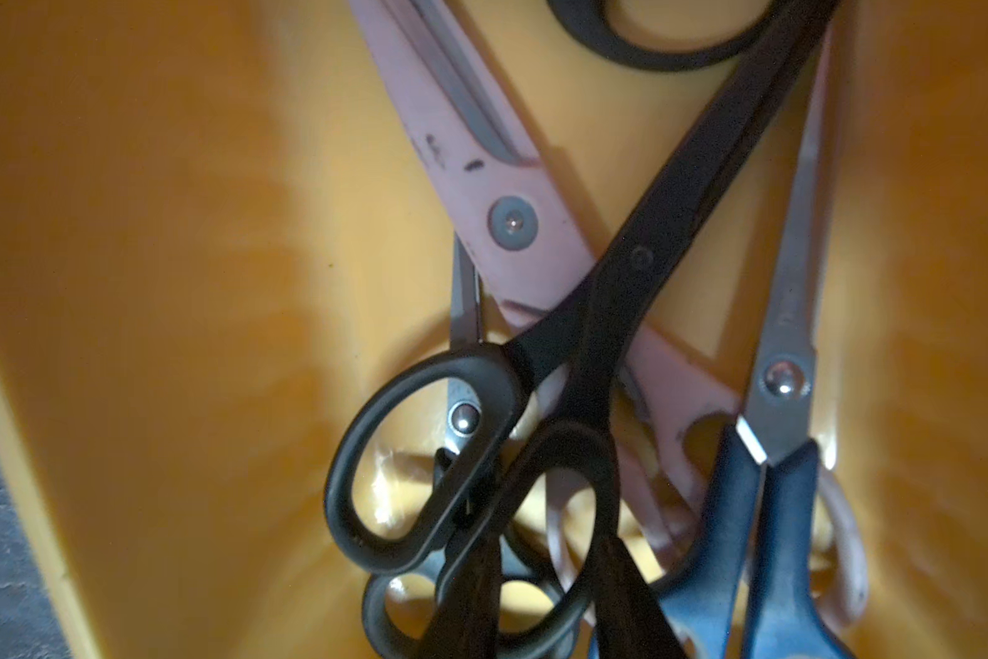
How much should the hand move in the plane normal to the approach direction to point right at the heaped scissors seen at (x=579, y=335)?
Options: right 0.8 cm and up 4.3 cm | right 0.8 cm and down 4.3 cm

right 0.8 cm and up 4.3 cm

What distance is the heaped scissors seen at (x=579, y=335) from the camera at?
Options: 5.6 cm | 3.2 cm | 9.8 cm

9.8 cm

